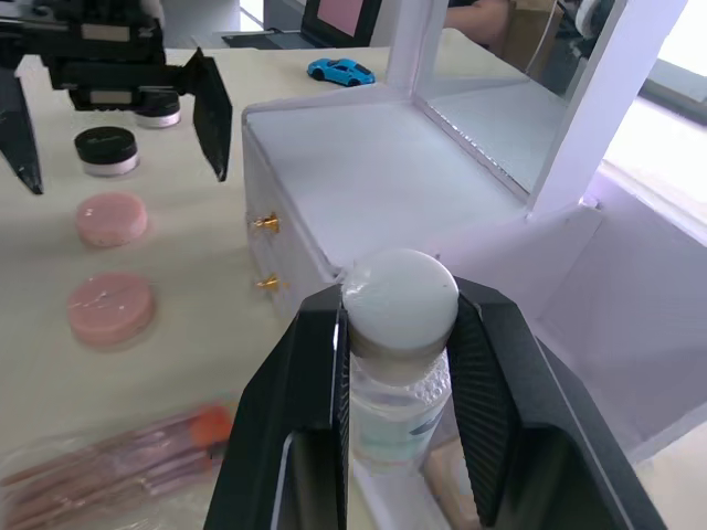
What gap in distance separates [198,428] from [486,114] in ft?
0.938

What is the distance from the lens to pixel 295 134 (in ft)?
0.914

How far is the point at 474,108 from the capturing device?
0.323 metres

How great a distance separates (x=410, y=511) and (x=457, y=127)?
234mm

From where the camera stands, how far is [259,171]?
0.277m

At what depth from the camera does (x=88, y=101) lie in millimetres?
223

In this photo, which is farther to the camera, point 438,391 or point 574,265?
point 574,265

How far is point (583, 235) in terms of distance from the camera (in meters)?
0.266

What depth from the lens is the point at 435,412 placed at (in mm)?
111

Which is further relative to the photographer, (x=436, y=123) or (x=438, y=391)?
(x=436, y=123)

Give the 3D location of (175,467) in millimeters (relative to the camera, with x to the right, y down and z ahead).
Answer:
(-95, 112, 231)

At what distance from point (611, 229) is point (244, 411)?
0.266m

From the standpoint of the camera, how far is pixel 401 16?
291 mm

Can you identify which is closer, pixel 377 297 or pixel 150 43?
pixel 377 297

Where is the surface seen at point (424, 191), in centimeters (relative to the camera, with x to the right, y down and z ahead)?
(4.2, -4.0, 24.9)

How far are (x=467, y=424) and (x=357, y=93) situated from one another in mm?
288

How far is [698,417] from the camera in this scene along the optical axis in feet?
0.538

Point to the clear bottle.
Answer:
(397, 354)
